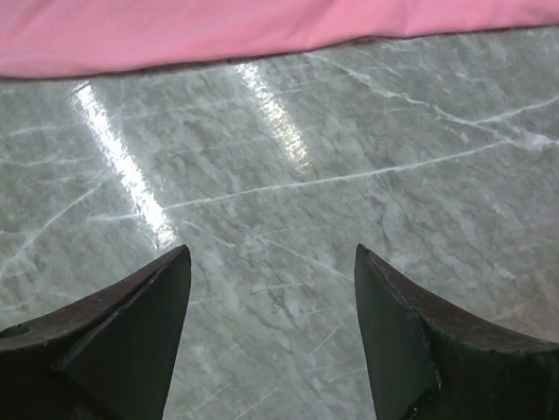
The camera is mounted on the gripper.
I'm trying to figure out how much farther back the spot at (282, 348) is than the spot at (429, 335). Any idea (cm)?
23.4 cm

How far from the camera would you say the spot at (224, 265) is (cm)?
31.7 cm

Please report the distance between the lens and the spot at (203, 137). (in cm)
32.7 cm

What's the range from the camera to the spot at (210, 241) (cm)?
32.0 cm

